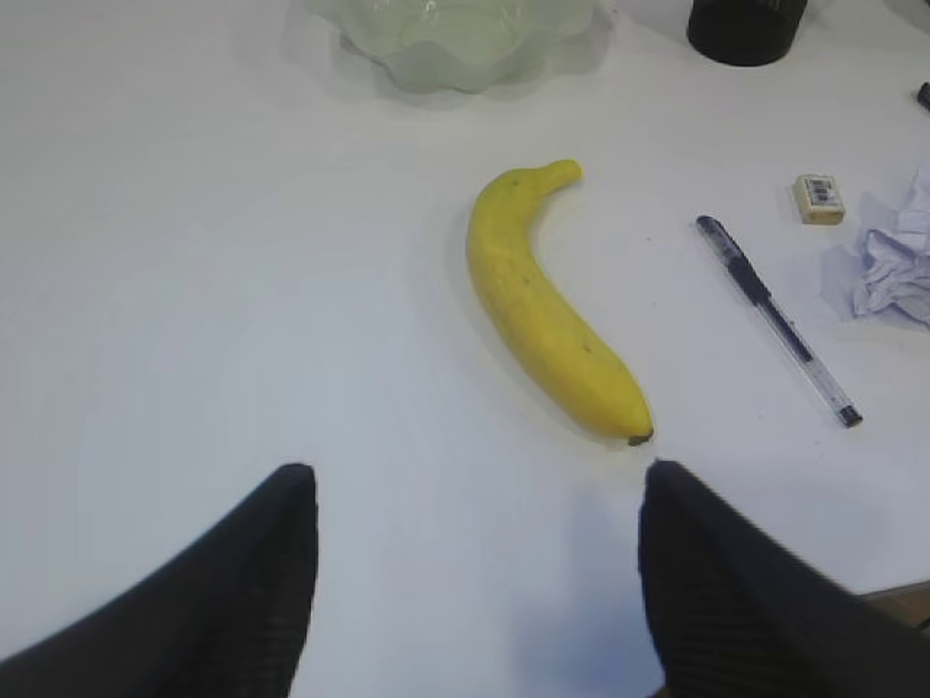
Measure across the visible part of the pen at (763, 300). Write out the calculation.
Real size ~ 14.9 cm
Endpoints: (703, 216), (853, 425)
Size in the image = sqrt((853 - 703)**2 + (425 - 216)**2) = 257 px
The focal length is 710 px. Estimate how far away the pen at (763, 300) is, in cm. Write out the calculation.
Depth = focal length * real size / size in the image = 710 * 14.9 / 257 = 41.2 cm
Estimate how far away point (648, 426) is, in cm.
34.4
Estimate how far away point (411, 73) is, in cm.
51.5
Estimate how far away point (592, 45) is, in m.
0.56
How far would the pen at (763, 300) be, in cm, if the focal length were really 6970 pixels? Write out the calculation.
Depth = focal length * real size / size in the image = 6970 * 14.9 / 257 = 404.1 cm
